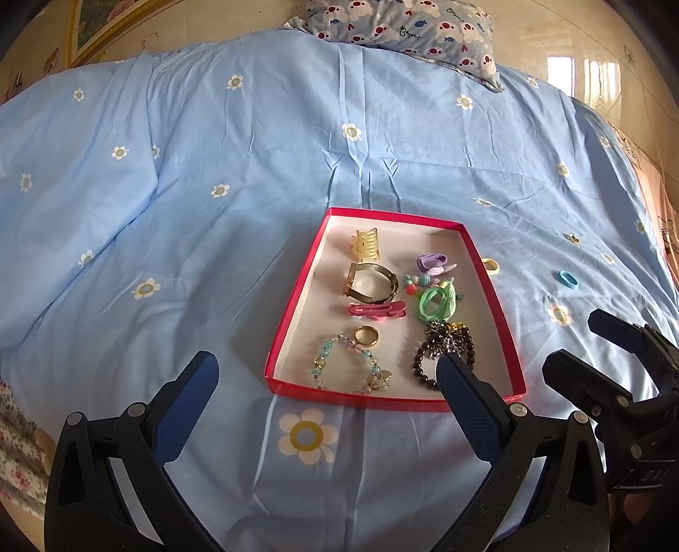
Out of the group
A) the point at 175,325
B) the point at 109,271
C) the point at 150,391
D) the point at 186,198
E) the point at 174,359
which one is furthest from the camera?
the point at 186,198

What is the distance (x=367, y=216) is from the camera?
0.388 m

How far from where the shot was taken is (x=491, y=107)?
18.60 inches

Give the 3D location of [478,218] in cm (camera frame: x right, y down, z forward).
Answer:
(26.2, -10.5, 39.4)

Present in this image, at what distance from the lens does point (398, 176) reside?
52.8 cm

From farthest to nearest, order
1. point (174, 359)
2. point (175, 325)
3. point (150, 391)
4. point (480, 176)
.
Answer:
point (480, 176) → point (175, 325) → point (174, 359) → point (150, 391)

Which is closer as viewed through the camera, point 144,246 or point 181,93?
point 144,246

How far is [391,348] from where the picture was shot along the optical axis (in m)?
0.228

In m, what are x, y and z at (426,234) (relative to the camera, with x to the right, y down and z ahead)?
(0.152, -0.069, 0.379)

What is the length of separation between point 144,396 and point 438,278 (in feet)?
1.176

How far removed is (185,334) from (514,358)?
339 millimetres

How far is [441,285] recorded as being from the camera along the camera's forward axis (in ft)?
0.889

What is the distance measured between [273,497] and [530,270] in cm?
41.6

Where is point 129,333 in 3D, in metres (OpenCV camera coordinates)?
(-0.256, 0.070, 0.262)

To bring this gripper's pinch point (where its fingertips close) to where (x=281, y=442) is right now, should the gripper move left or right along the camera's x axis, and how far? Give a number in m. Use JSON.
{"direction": "left", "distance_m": 0.035}

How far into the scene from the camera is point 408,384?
0.198 m

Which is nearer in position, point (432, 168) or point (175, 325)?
point (175, 325)

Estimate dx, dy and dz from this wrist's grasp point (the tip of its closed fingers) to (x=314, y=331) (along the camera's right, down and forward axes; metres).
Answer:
(-0.012, 0.015, 0.115)

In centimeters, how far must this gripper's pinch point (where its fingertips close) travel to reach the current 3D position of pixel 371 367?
9.8

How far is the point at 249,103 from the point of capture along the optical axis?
1.674 feet

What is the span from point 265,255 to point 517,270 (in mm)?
363

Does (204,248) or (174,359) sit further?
(204,248)

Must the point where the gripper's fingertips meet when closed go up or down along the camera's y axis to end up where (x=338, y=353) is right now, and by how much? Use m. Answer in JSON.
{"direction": "down", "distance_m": 0.030}

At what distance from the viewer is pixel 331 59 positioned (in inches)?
18.29

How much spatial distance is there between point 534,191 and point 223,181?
75.6cm

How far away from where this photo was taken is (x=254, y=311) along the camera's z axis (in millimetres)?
268

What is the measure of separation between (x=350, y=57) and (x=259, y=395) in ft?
2.300
